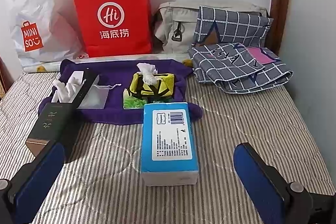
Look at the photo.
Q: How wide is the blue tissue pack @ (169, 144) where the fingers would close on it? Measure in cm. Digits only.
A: 8.9
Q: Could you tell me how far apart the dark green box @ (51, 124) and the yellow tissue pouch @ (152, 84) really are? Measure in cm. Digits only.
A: 23.6
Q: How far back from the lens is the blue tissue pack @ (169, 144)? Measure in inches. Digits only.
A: 12.6
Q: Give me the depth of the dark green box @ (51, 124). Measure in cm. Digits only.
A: 36.3
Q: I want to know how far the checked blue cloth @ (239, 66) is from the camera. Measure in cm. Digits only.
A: 51.0
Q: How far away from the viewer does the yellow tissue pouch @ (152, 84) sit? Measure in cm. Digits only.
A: 45.1
